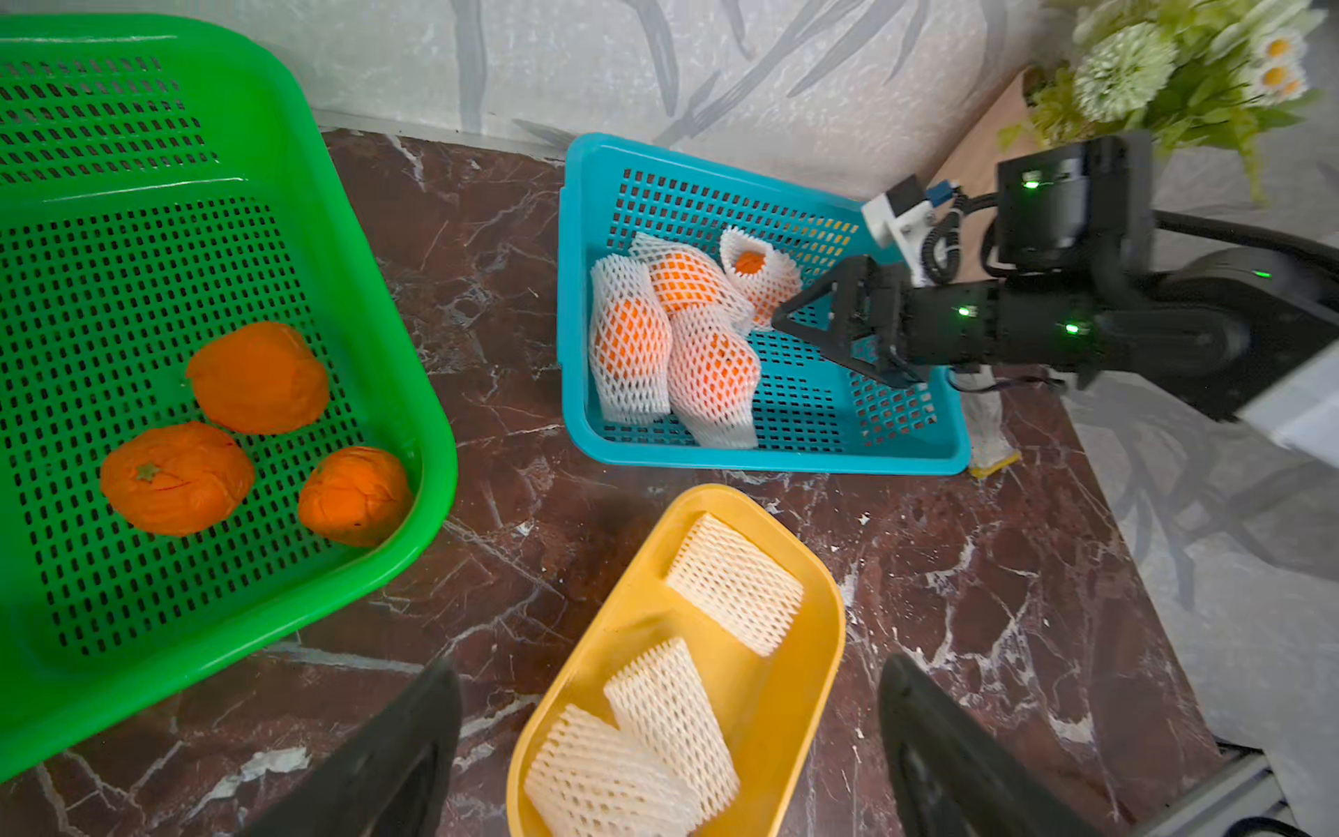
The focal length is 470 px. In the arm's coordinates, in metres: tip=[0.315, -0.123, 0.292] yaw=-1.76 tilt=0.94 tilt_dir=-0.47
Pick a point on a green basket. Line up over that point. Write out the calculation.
Green basket: pixel (404, 404)
Where the gripper would land: (527, 654)
Gap right in the picture ≈ -0.095 m
Gap up in the picture ≈ 0.127 m
Picture right, in the arm's axes = (cos(yaw), sin(yaw)) = (cos(-1.76), sin(-1.76)) = (-0.188, -0.982)
Picture up, in the arm's axes = (-sin(yaw), cos(yaw)) = (0.982, -0.188)
Move = gap right × picture right + gap up × picture up = -0.095 × (-0.188, -0.982) + 0.127 × (0.982, -0.188) = (0.143, 0.069) m
Goal = tip + move = (0.315, -0.123) + (0.143, 0.069) = (0.458, -0.054) m
Distance to move = √(0.143² + 0.069²) = 0.159 m
Lined up before the move (within 0.02 m)? 0.159 ≥ 0.02, so no
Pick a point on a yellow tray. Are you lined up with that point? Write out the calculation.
Yellow tray: pixel (823, 637)
Where the gripper would land: (527, 654)
Gap right in the picture ≈ 0.212 m
Gap up in the picture ≈ 0.010 m
Picture right, in the arm's axes = (cos(yaw), sin(yaw)) = (cos(-1.76), sin(-1.76)) = (-0.188, -0.982)
Picture up, in the arm's axes = (-sin(yaw), cos(yaw)) = (0.982, -0.188)
Move = gap right × picture right + gap up × picture up = 0.212 × (-0.188, -0.982) + 0.010 × (0.982, -0.188) = (-0.030, -0.210) m
Goal = tip + move = (0.315, -0.123) + (-0.030, -0.210) = (0.285, -0.333) m
Distance to move = √((-0.030)² + (-0.210)²) = 0.212 m
Lined up (within 0.02 m)? 0.212 ≥ 0.02, so no
